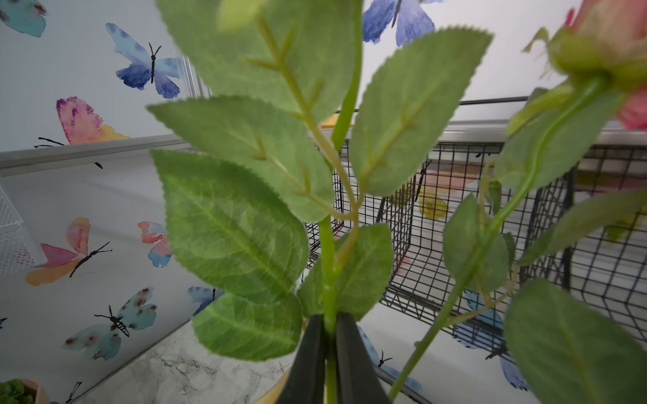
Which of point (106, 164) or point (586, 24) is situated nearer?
point (586, 24)

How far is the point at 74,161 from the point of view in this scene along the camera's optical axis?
38.2 cm

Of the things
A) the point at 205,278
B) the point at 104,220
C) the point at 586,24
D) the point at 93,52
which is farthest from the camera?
the point at 104,220

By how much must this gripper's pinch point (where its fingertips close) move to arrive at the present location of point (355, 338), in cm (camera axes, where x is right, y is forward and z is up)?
(0.9, -2.0, 0.8)

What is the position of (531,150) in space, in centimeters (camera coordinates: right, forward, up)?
(11.0, 12.1, 2.5)

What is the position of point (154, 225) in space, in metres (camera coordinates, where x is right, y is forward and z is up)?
(-0.389, 0.514, -0.053)

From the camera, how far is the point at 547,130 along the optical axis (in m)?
0.11

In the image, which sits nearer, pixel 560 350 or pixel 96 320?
pixel 560 350

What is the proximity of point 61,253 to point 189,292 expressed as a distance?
0.26 metres

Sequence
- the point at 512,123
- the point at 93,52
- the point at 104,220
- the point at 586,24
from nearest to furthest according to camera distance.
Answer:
the point at 586,24 → the point at 512,123 → the point at 93,52 → the point at 104,220

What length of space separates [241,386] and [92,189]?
0.44m

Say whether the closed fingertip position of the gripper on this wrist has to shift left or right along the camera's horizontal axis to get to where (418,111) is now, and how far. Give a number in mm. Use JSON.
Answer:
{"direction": "right", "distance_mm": 25}

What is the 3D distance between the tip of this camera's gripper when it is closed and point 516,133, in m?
0.15

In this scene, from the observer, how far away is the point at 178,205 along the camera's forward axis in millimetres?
63

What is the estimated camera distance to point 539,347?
0.09 metres

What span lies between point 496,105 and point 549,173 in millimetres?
166

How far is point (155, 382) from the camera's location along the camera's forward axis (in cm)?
41.7

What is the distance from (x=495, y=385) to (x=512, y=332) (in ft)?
1.09

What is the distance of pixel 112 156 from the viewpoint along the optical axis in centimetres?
41.5

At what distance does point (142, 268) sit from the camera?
50.9 centimetres

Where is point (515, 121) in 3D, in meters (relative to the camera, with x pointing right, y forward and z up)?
(0.115, 0.137, 0.045)

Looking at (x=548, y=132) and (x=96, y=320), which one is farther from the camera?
(x=96, y=320)

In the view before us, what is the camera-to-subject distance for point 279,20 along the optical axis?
5.3cm

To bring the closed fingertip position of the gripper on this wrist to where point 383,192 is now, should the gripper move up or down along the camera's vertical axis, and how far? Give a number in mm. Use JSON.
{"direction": "up", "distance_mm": 53}

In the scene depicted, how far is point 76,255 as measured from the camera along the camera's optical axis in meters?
0.42

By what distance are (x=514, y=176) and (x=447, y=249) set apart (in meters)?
0.05

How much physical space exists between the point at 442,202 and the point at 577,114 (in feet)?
0.65
